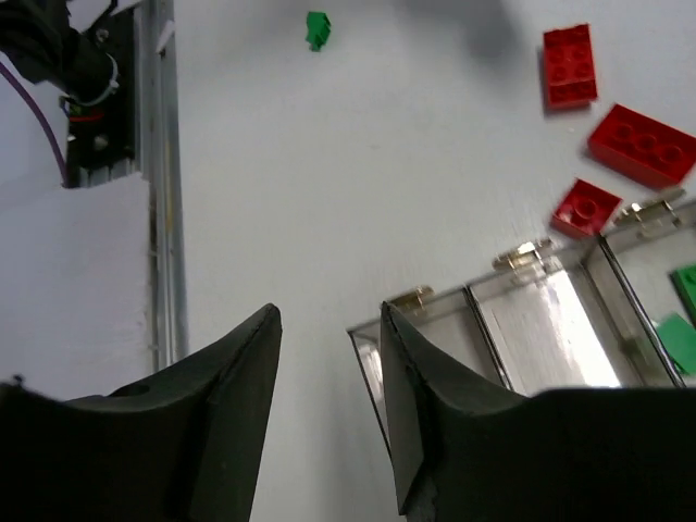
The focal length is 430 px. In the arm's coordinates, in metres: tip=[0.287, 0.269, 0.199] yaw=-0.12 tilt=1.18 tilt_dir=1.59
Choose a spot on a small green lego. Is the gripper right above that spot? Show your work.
Small green lego: at (318, 21)
Going straight down, the gripper lands at: (415, 352)
Offset right in the image ≈ -0.076 m
Offset up in the image ≈ 0.307 m
Image right, in the arm's axes = (cos(yaw), sin(yaw)) = (cos(-0.12), sin(-0.12)) = (0.993, -0.120)
Image up, in the arm's axes = (-sin(yaw), cos(yaw)) = (0.120, 0.993)
Move = offset right · image right + offset up · image up = -0.076 · (0.993, -0.120) + 0.307 · (0.120, 0.993) = (-0.039, 0.314) m
New position = tip + move = (0.287, 0.269) + (-0.039, 0.314) = (0.248, 0.583) m
Length of the move = √((-0.039)² + 0.314²) = 0.316 m
Lined up (within 0.02 m)? 0.316 ≥ 0.02, so no
